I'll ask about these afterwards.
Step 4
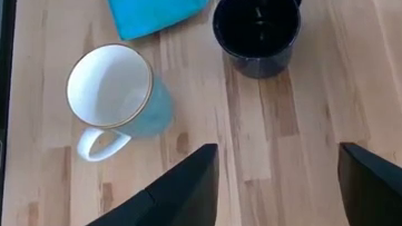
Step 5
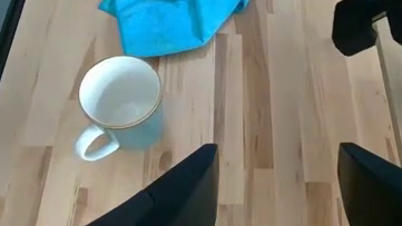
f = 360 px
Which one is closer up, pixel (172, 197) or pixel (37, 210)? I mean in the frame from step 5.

Pixel (172, 197)

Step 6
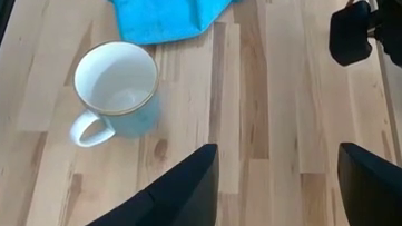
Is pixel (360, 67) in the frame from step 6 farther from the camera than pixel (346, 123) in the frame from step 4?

Yep

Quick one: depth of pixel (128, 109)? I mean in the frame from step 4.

Approx. 49.4 centimetres

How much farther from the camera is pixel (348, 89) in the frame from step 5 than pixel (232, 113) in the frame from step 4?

8.3 centimetres

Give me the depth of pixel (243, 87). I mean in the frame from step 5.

Approx. 57.3 centimetres

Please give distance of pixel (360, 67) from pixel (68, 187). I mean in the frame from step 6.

Approx. 48.3 centimetres

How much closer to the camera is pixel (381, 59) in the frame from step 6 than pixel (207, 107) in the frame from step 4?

7.5 centimetres

